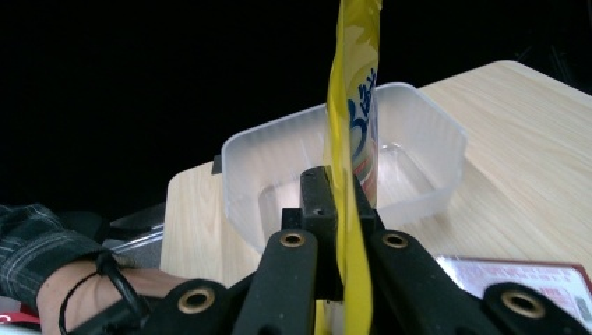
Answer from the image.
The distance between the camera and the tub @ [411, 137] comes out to 39 centimeters.
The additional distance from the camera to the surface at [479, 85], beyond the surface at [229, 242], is 10 centimeters.
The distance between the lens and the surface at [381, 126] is 40 centimeters.
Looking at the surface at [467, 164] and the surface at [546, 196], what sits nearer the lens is the surface at [546, 196].
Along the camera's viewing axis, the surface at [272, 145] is 39 centimeters out.
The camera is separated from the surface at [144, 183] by 108 centimeters.
